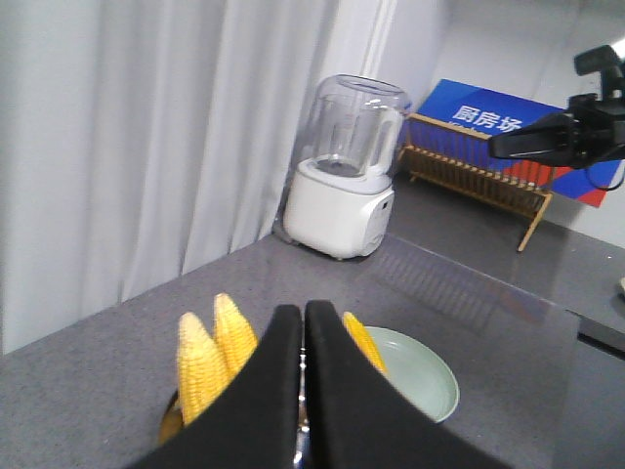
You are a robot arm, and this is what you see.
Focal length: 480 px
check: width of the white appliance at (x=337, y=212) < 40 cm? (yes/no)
yes
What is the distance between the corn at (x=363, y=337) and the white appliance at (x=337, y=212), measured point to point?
32.5 cm
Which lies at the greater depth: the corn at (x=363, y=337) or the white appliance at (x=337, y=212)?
the white appliance
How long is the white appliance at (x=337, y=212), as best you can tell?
37.4 cm
